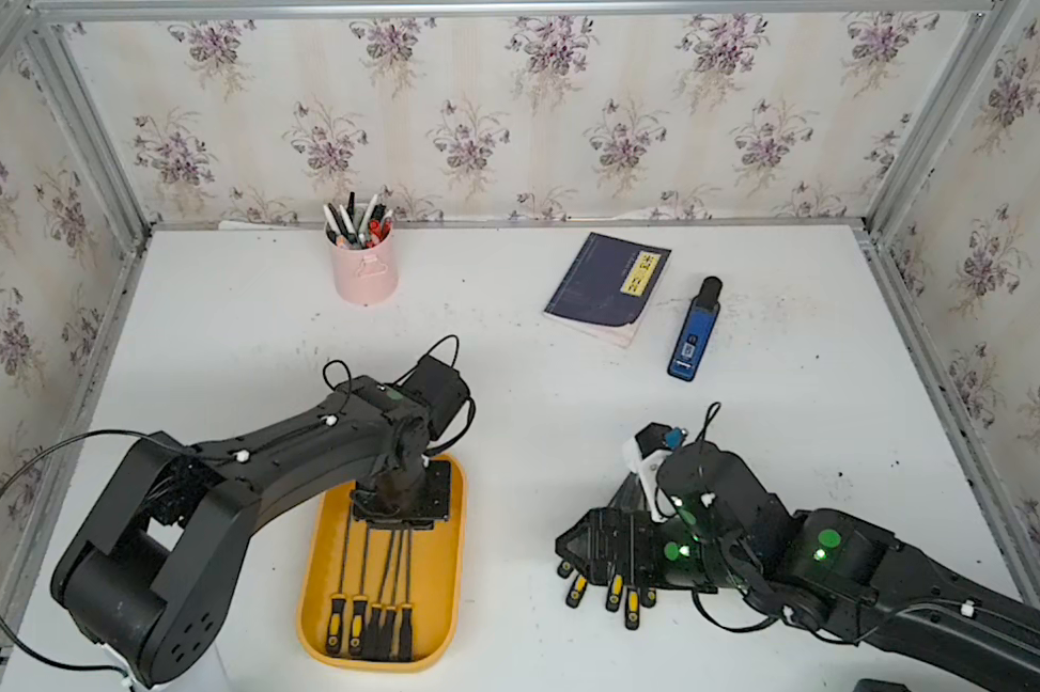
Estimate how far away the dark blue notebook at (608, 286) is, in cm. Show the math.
True size ≈ 12.8 cm
Endpoints: (569, 268), (647, 303)
Size in the image = √((647 − 569)² + (303 − 268)²) = 85 px
Focal length ≈ 780 px
Distance from the camera = focal length × true size ÷ size in the image = 780 × 12.8 ÷ 85 = 117.5 cm
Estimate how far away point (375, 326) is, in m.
1.117
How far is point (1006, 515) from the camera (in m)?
0.982
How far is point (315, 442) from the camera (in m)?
0.578
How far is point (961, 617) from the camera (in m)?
0.499
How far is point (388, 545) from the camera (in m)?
0.895
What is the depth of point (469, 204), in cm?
124.3
